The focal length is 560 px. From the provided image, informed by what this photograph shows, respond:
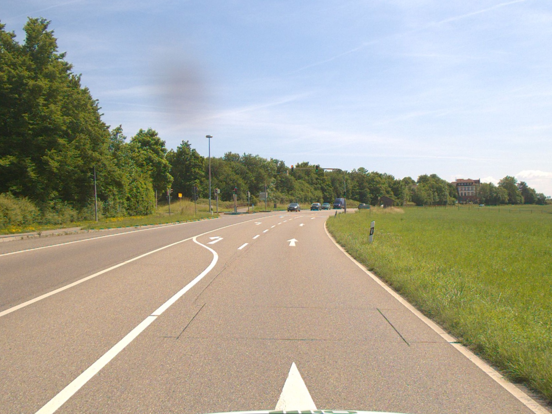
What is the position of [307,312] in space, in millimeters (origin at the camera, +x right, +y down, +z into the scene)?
(456, 1466, 8152)

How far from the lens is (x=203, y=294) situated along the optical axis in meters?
9.49

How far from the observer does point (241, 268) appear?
533 inches

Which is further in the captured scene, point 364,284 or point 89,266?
point 89,266

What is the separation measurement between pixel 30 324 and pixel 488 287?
694 centimetres

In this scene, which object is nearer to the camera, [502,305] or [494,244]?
[502,305]

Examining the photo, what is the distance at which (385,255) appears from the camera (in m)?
14.7

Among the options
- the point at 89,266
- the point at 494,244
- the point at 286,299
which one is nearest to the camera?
the point at 286,299

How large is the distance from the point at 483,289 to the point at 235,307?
4.25 m

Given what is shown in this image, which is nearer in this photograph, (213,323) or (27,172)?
(213,323)

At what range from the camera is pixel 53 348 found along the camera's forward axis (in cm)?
588

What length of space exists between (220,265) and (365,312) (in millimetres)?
6625

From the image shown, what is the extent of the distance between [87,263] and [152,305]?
6246mm

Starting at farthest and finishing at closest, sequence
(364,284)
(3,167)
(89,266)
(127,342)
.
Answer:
1. (3,167)
2. (89,266)
3. (364,284)
4. (127,342)

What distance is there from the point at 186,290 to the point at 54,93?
30.1 m

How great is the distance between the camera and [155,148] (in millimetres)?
65371

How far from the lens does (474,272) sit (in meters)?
11.8

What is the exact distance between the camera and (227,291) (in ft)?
32.6

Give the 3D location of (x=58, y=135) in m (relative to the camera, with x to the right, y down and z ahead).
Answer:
(-13.97, -4.37, 35.91)

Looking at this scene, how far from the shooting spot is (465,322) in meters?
6.92

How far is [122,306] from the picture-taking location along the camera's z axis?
27.3 ft

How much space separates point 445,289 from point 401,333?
231cm

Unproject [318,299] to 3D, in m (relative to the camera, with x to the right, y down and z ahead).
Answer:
(0.72, 1.47, 9.30)
